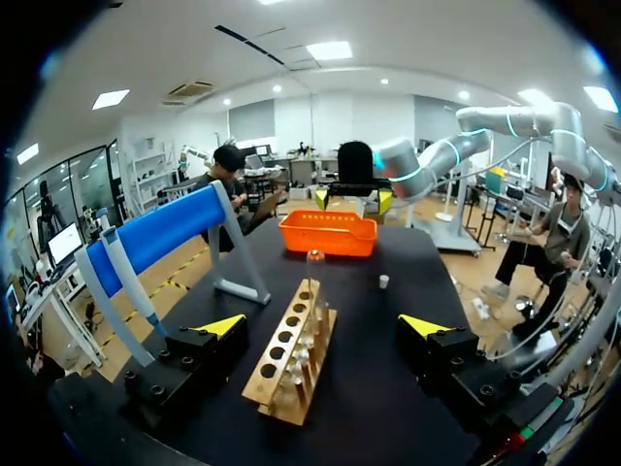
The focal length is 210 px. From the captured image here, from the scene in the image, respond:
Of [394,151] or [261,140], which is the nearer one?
[394,151]

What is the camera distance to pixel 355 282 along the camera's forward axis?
19.87 inches

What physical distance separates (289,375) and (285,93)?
5.58 metres

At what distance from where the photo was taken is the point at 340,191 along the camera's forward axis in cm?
39.1

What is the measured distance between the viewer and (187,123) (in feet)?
12.39

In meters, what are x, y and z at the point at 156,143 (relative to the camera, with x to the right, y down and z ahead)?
(-3.637, -2.220, 3.084)

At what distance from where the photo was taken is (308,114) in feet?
15.15

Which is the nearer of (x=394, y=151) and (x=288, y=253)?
(x=394, y=151)

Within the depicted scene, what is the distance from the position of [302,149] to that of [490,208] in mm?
4343

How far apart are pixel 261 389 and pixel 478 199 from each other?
5.30m

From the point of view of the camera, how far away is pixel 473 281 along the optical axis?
152.9 centimetres

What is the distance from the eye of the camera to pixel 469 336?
0.06m

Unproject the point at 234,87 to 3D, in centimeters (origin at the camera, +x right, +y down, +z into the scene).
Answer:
(-175.1, -316.1, 303.9)

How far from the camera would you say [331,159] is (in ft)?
12.13

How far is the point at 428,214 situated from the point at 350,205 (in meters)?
1.36

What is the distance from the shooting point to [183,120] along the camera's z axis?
363.3 centimetres

